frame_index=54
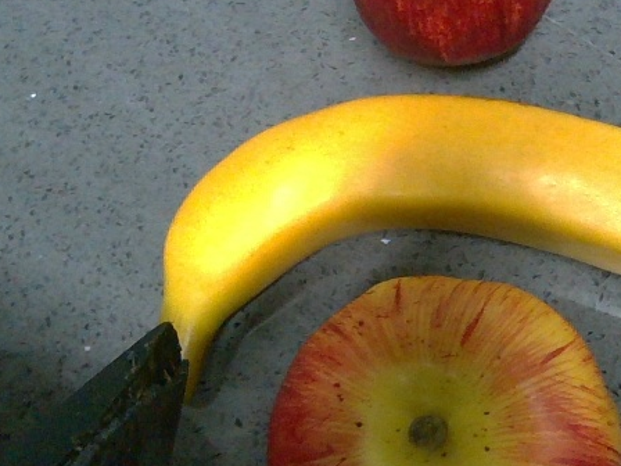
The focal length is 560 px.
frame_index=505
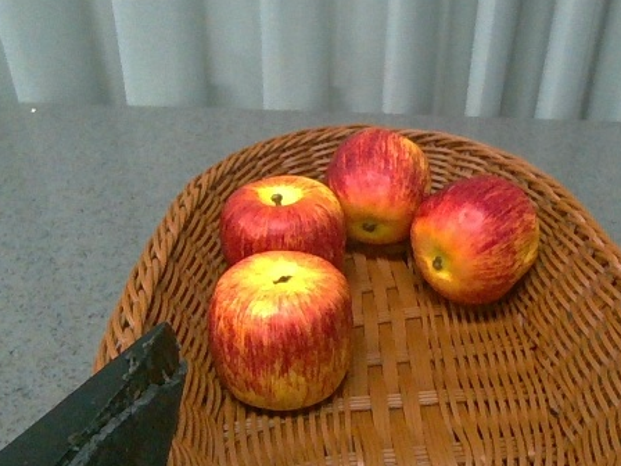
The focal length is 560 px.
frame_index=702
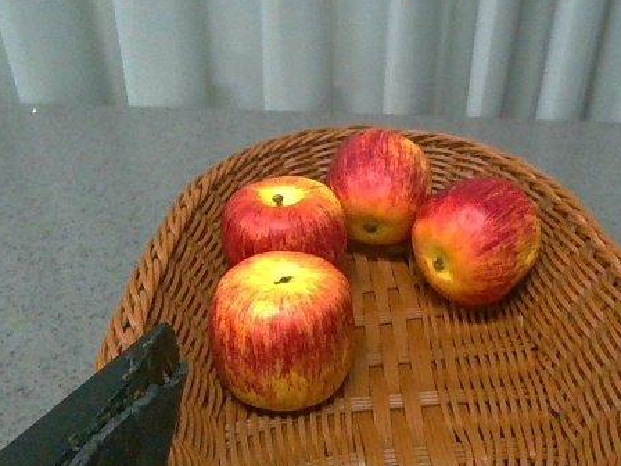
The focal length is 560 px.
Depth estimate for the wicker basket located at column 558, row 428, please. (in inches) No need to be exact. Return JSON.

{"answer_in": 10}

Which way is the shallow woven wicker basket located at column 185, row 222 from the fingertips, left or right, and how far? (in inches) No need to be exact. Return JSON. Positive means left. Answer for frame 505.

{"left_in": 4}

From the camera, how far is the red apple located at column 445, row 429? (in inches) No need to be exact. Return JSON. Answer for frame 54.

{"answer_in": 4}

